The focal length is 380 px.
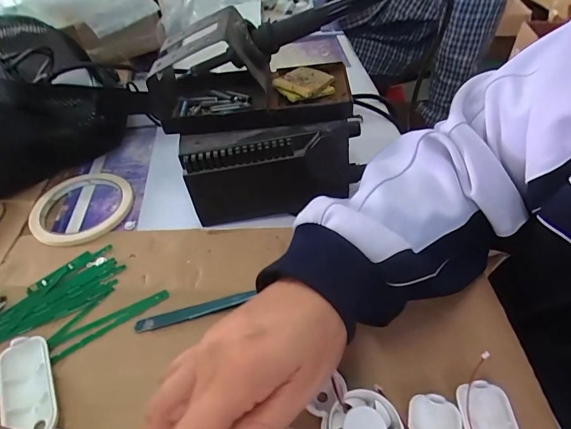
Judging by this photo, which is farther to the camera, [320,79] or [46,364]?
[320,79]

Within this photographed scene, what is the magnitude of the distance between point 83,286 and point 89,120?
191 millimetres

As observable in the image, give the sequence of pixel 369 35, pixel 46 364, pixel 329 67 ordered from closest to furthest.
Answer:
1. pixel 46 364
2. pixel 329 67
3. pixel 369 35

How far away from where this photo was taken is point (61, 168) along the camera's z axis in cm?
41.7

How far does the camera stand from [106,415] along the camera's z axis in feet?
0.79

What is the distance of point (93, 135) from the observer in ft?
1.37

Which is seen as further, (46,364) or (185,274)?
(185,274)

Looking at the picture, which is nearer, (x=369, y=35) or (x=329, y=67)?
(x=329, y=67)

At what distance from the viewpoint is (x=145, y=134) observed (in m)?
0.46

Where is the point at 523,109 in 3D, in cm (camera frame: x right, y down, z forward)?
(16.9, -7.4, 26.9)

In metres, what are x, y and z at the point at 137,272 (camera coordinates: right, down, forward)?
(-0.125, 0.049, 0.318)

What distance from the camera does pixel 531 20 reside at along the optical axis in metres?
1.77

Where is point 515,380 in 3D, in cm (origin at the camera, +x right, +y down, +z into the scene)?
(15.5, 11.1, 25.4)

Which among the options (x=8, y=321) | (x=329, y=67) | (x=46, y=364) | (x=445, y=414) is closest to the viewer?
(x=445, y=414)

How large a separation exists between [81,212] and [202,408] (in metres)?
0.28

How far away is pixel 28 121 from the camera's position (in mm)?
358

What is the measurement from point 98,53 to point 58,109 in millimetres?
195

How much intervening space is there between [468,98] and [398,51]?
661 millimetres

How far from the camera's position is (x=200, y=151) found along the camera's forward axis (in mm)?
304

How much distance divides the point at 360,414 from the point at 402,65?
2.956ft

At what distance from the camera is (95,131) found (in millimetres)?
416

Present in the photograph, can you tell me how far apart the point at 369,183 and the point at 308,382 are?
15.4 centimetres

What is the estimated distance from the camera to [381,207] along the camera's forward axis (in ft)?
0.88
